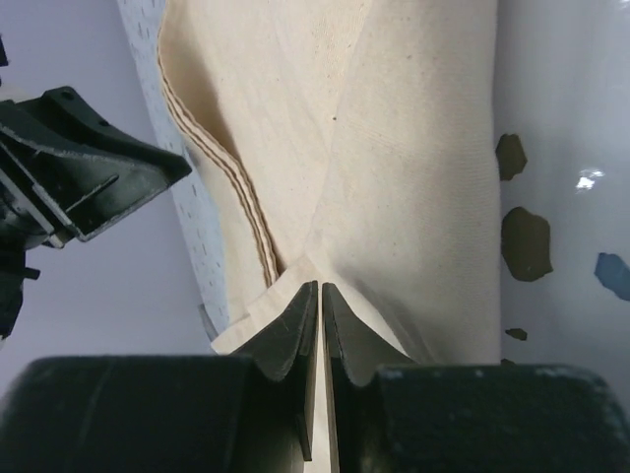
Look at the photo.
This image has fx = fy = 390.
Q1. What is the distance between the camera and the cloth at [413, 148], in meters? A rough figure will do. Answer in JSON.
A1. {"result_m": 0.10}

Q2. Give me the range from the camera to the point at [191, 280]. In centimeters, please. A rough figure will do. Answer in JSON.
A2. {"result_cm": 83}

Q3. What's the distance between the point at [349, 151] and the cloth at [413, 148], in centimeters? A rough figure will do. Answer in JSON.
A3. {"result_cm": 3}

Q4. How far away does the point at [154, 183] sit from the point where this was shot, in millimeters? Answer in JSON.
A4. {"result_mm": 246}

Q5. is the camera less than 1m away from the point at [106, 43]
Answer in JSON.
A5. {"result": true}

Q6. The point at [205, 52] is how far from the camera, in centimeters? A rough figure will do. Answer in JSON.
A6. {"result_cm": 23}

